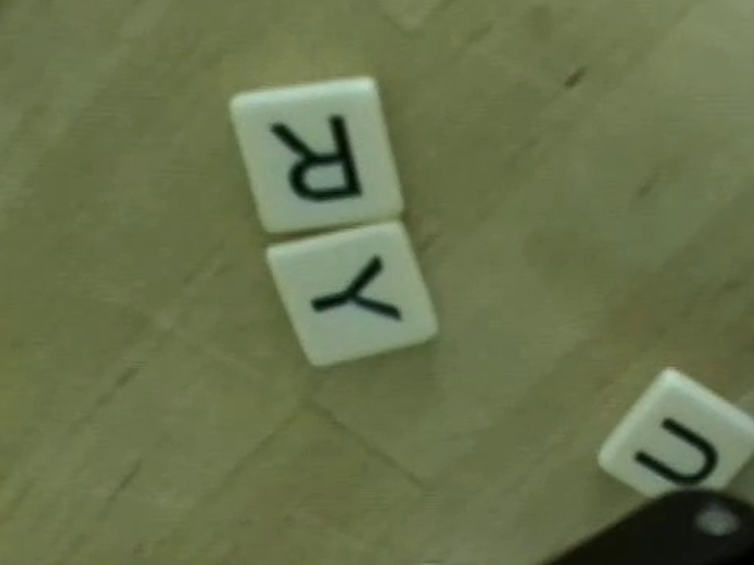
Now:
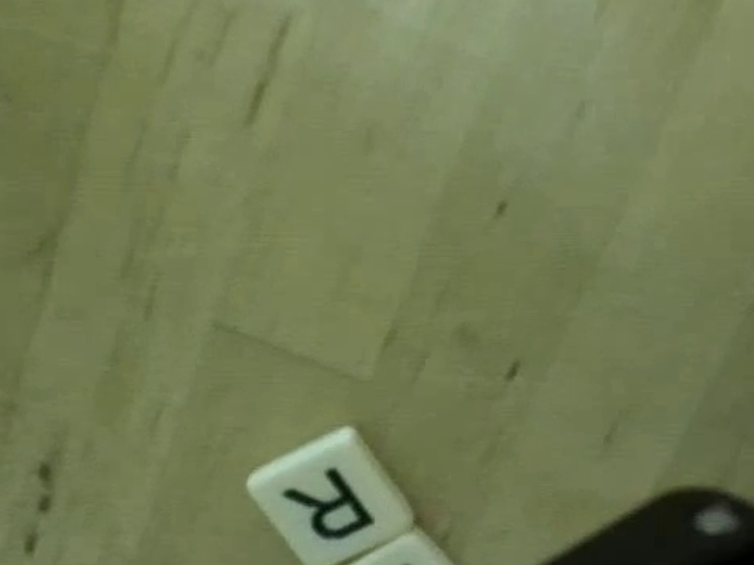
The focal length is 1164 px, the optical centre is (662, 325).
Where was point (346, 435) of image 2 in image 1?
[366, 86]
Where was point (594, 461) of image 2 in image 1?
[619, 210]
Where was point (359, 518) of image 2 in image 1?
[346, 185]
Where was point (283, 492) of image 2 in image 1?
[270, 125]
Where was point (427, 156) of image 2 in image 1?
out of view
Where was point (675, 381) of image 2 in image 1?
[737, 150]
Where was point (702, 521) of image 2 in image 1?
on the gripper
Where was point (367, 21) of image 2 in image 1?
out of view
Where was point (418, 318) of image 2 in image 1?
out of view
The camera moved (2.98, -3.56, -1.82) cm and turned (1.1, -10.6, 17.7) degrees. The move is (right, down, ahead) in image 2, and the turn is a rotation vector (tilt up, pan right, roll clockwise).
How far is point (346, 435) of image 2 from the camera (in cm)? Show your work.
In image 1: (366, 86)
Lens distortion: small
Corrected for the turn = (366, 86) rotated by (-1.1, 10.6, -17.7) degrees = (532, 182)
Disparity in y = 182 − 435 = -253 px
Pixels from centre = 182 − 325 = -143 px
Depth = (focal length × move down − pixels from centre × move ahead) ÷ disparity = (1164 × (-3.56) − (-143) × (-1.82)) ÷ (-253) = (-4143.84 − 260.26) ÷ (-253) = -4404.1 ÷ (-253) = 17.4 cm
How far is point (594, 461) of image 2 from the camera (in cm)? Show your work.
In image 1: (619, 210)
Lens distortion: small
Corrected for the turn = (619, 210) rotated by (-1.1, 10.6, -17.7) degrees = (802, 217)
Disparity in y = 217 − 461 = -244 px
Pixels from centre = 217 − 325 = -108 px
Depth = (focal length × move down − pixels from centre × move ahead) ÷ disparity = (1164 × (-3.56) − (-108) × (-1.82)) ÷ (-244) = (-4143.84 − 196.56) ÷ (-244) = -4340.4 ÷ (-244) = 17.8 cm
